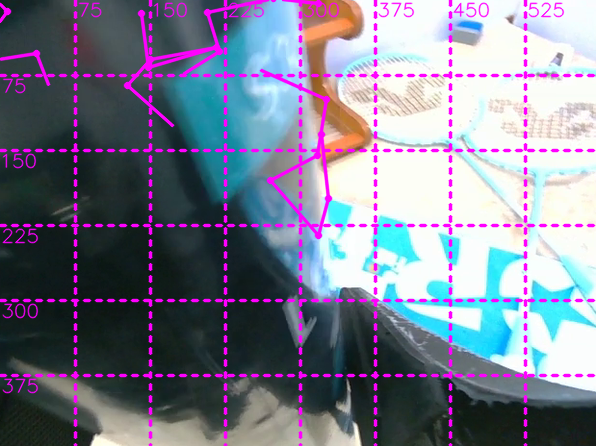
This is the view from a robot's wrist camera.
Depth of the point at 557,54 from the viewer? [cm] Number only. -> 68.1
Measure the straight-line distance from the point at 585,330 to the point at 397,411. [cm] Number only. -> 39.7
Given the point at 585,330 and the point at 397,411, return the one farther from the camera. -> point at 585,330
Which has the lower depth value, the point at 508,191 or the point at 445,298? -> point at 445,298
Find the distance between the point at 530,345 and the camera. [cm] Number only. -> 36.2
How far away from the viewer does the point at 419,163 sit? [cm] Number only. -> 55.3
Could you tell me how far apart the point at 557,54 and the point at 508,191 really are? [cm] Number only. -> 31.8
